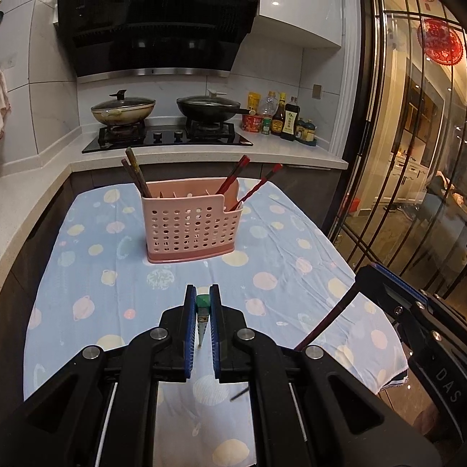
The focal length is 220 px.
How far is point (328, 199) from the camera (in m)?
1.111
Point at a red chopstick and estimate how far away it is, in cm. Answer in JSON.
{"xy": [244, 161], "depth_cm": 33.4}
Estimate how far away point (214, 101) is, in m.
0.911
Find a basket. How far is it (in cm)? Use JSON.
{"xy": [188, 226], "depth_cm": 39.0}
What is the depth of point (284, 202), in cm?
66.0
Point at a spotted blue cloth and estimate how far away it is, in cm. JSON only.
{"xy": [101, 292], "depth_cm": 35.5}
